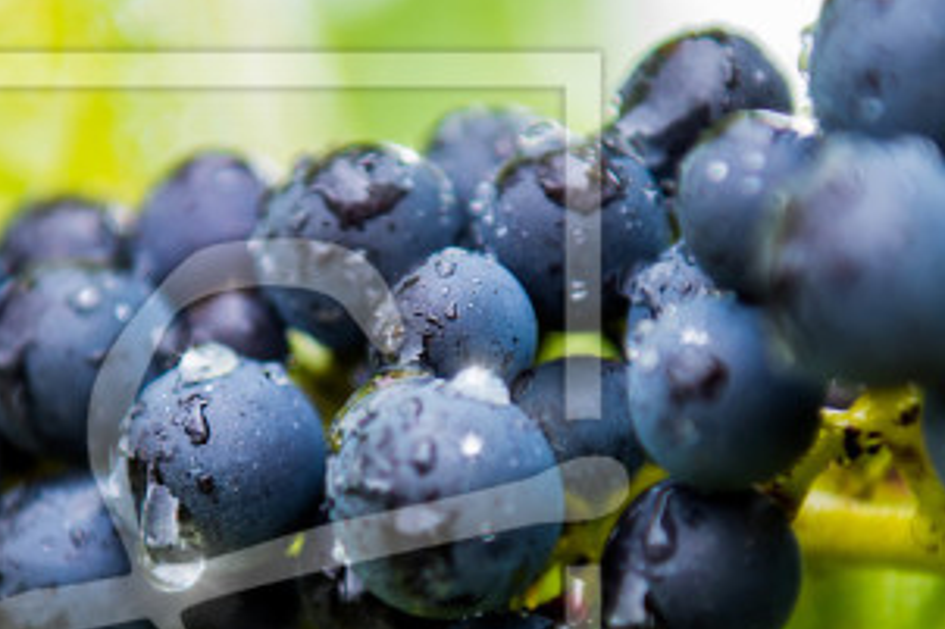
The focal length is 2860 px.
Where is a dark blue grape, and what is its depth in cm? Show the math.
Location: (887, 267)
Edges: (840, 139), (927, 383)
Span in the image = sqrt((927 - 840)**2 + (383 - 139)**2) = 259 px
Actual span ~ 1.4 cm
Depth = focal length * actual span / span in the image = 2860 * 1.4 / 259 = 15.5 cm
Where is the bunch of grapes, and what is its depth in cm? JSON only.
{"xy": [430, 398], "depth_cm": 16.4}
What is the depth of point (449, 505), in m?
0.162
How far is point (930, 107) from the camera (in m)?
0.161
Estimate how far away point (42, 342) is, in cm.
18.6
